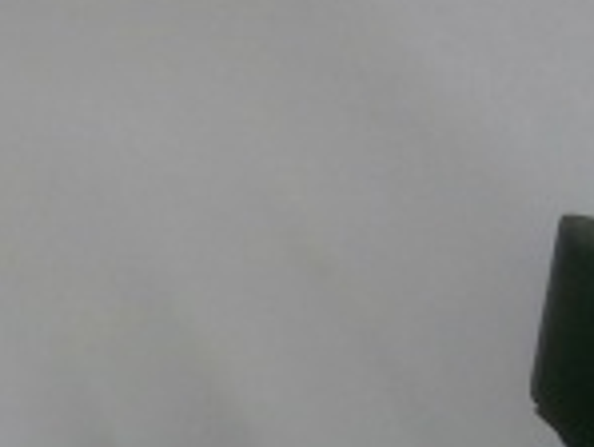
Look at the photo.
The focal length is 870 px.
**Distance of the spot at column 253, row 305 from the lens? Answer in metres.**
~0.223 m.

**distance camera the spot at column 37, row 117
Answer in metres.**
~0.249 m.

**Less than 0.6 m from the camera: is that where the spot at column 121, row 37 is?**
Yes.

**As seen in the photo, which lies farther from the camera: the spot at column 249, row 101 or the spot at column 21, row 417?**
The spot at column 249, row 101.

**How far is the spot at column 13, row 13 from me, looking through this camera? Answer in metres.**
~0.274 m.

